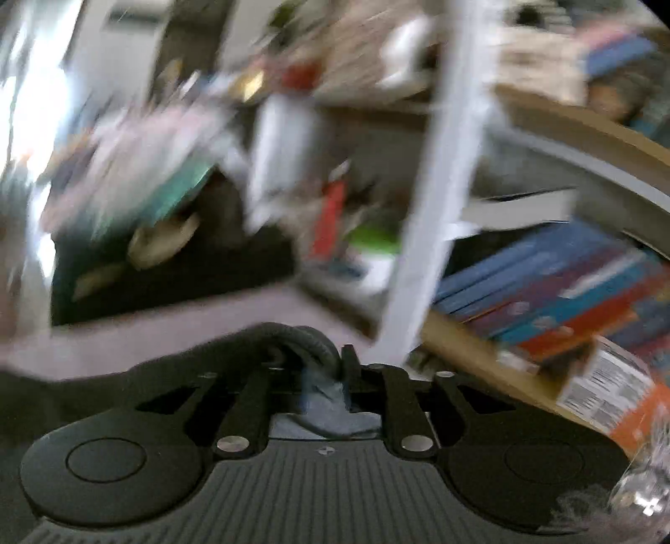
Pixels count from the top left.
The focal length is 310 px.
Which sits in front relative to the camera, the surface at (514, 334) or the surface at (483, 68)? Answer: surface at (483, 68)
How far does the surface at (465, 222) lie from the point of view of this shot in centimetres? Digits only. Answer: 29.6
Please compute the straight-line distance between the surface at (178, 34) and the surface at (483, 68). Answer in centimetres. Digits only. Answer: 190.1
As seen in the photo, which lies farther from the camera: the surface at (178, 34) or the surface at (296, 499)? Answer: surface at (178, 34)
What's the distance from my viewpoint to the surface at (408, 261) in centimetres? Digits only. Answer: 30.8
